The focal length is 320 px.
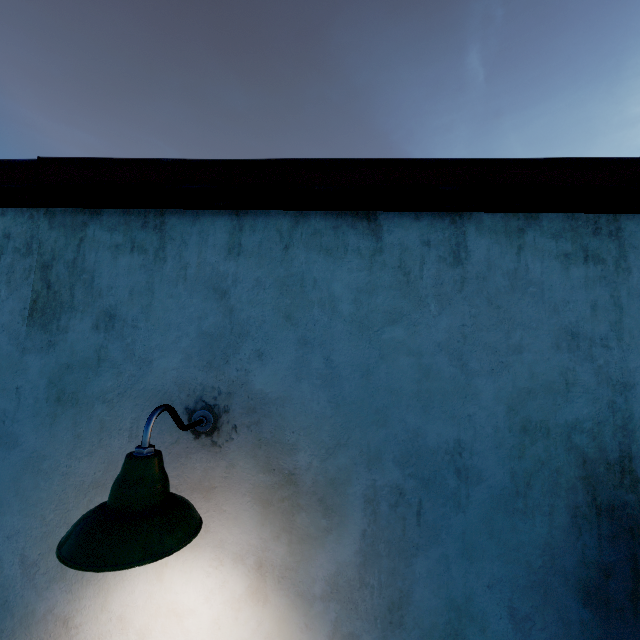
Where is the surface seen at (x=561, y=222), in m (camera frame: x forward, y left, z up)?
(1.71, -1.29, 0.52)

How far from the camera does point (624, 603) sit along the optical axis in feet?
4.84

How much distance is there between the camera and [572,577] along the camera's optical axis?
4.93ft

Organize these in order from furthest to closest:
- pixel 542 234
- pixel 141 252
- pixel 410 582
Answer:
pixel 141 252
pixel 542 234
pixel 410 582

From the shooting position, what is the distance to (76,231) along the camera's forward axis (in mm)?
1922

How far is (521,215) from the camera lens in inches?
68.0

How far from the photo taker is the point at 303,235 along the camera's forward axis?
5.93 ft

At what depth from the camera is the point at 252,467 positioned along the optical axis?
66.0 inches

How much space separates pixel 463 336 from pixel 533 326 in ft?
1.17

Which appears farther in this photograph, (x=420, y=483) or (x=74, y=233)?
(x=74, y=233)

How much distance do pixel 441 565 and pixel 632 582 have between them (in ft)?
2.83

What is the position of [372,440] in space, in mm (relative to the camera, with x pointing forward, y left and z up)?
(1646, -270, -620)

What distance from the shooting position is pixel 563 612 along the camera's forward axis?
149 cm

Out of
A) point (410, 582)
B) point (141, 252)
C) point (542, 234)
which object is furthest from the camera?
point (141, 252)

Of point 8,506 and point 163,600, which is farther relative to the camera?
point 8,506

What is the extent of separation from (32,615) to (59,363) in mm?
1306

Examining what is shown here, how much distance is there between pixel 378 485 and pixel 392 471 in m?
0.10

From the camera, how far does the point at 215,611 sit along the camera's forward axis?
1.61 metres

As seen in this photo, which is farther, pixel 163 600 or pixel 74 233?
pixel 74 233

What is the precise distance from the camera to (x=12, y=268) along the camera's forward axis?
1925 mm

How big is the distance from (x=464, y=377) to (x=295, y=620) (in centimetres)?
147

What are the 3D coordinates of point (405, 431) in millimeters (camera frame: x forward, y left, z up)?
(1640, -438, -571)

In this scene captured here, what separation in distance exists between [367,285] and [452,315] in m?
0.47
